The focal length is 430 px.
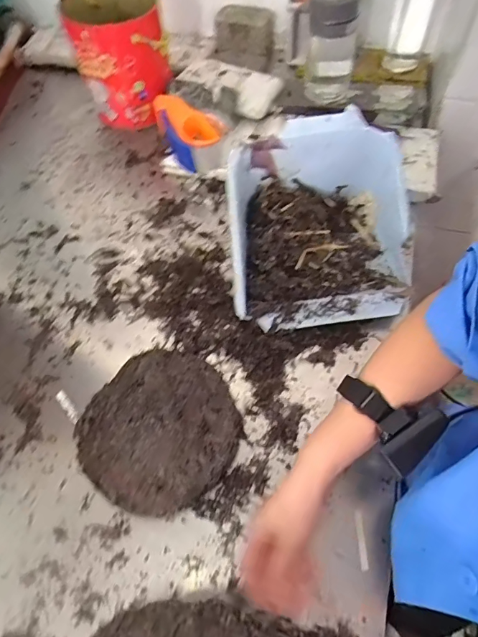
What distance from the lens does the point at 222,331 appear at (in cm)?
62.0

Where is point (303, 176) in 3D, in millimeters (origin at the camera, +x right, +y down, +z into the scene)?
(104, -228, 691)

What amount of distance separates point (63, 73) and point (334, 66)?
61.9cm

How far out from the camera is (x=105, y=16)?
89.2 centimetres

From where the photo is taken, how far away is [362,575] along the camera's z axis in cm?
46.3

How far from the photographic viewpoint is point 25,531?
498 mm

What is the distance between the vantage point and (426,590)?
37.4cm

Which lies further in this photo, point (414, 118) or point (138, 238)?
point (414, 118)

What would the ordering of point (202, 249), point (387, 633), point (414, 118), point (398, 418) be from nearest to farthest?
1. point (398, 418)
2. point (387, 633)
3. point (202, 249)
4. point (414, 118)

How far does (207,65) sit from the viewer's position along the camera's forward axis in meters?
0.887

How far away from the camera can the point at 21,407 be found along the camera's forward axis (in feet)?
1.906

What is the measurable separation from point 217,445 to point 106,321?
25.3 centimetres

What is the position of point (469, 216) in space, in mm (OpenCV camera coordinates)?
(537, -237, 1010)

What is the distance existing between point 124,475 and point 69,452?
0.092 metres

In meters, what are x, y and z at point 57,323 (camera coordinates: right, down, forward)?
(-0.270, 0.007, 0.645)

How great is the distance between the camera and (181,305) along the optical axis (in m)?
0.640

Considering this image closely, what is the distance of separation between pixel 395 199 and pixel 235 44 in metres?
0.550

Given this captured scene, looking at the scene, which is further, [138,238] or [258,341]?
[138,238]

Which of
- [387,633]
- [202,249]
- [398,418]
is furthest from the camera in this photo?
[202,249]

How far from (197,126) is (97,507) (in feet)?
2.050

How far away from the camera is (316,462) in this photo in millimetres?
418

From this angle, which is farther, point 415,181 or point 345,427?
point 415,181

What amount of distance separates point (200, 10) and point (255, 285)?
0.707 m
